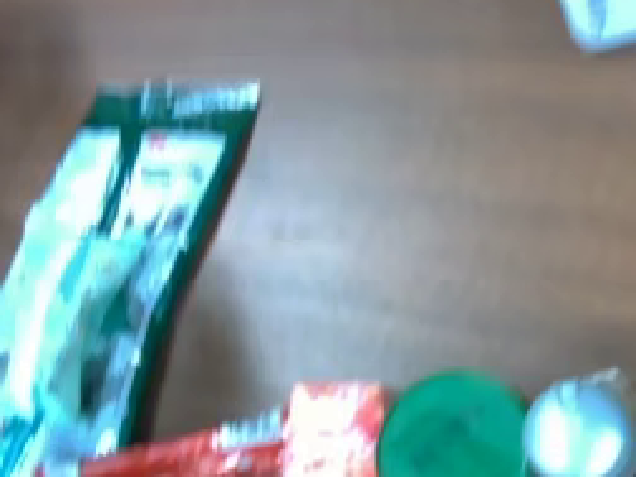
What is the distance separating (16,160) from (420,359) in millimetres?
364

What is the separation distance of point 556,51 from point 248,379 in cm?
25.8

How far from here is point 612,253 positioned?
398 millimetres

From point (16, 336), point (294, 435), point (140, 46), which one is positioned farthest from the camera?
point (140, 46)

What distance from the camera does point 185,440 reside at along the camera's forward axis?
462mm

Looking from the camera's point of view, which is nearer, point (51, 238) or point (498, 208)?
point (498, 208)

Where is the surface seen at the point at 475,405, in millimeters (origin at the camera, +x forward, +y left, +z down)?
(316, -62, 65)

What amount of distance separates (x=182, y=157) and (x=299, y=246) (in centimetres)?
10.4

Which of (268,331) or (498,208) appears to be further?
(268,331)

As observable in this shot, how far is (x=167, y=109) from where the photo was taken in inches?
22.86

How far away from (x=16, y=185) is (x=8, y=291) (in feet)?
0.411

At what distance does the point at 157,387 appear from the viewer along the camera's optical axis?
1.644 ft

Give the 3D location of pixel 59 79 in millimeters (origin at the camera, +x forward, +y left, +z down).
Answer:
(662, 186, -118)

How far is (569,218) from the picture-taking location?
0.419 meters

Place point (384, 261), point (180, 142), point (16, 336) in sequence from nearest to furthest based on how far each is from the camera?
point (384, 261), point (16, 336), point (180, 142)

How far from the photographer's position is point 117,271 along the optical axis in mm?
510

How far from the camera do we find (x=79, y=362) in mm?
499

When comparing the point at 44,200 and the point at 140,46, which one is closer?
the point at 44,200

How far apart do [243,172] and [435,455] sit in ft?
0.887

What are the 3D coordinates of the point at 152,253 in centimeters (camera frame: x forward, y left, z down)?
(52.0, 9.4, 0.9)

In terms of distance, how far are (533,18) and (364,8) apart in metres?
0.120

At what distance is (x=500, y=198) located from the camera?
1.452 feet

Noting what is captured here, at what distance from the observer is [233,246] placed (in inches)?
20.36
